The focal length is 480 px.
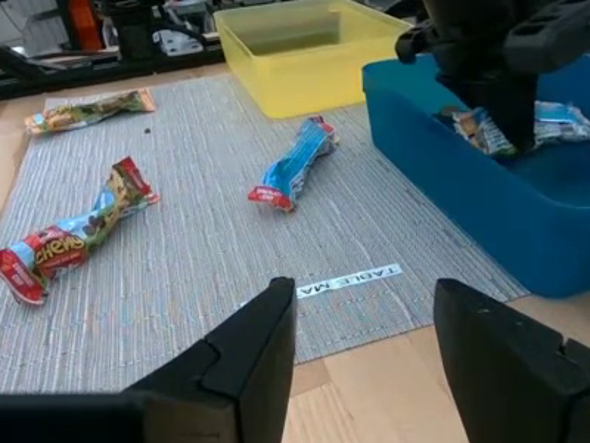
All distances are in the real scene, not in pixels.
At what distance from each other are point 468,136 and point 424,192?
53 millimetres

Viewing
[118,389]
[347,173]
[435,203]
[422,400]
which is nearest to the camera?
[422,400]

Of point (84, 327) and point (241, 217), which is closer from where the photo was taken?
point (84, 327)

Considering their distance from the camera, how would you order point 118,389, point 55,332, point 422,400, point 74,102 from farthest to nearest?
point 74,102, point 55,332, point 118,389, point 422,400

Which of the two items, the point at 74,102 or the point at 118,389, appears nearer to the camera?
the point at 118,389

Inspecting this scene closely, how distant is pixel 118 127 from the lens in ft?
1.72

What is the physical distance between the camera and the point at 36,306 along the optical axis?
298 mm

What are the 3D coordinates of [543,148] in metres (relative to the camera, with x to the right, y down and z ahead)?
(0.213, -0.063, 0.398)

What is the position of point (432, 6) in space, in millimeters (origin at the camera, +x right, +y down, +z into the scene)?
(87, -135, 295)

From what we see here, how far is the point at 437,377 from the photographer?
0.23 meters

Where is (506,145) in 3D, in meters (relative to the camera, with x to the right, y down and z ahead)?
(0.154, -0.055, 0.340)

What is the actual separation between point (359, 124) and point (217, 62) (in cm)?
31.1

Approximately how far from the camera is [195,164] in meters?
0.43

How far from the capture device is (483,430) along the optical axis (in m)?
0.08

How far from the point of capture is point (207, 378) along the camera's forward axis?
0.204 feet

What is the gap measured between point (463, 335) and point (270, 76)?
0.42 metres

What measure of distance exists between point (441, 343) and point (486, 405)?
0.02 metres

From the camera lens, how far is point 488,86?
0.30m

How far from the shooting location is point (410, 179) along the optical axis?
37.6 cm

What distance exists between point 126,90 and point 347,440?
0.55 meters

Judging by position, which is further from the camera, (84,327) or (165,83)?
(165,83)

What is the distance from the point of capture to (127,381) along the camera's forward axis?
24.4 centimetres
